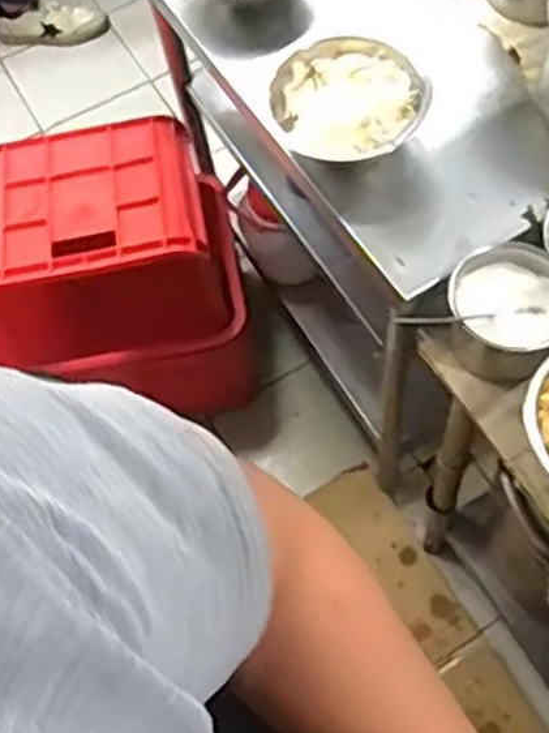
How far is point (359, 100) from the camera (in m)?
0.87
